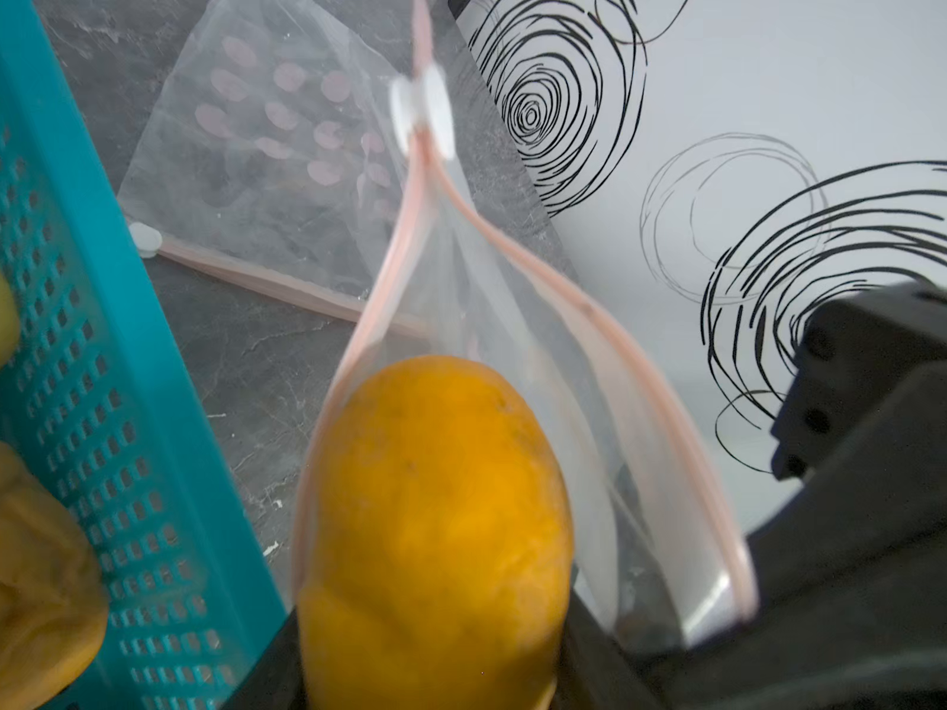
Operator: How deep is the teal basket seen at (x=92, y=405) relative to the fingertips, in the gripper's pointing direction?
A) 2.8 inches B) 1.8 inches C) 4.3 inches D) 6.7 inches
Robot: B
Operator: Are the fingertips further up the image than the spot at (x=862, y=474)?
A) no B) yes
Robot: A
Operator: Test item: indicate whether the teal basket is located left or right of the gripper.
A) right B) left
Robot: B
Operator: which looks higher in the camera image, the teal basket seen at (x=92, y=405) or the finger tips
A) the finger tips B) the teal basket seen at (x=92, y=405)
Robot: B
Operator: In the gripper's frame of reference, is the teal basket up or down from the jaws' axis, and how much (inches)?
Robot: Up: 0.7 inches
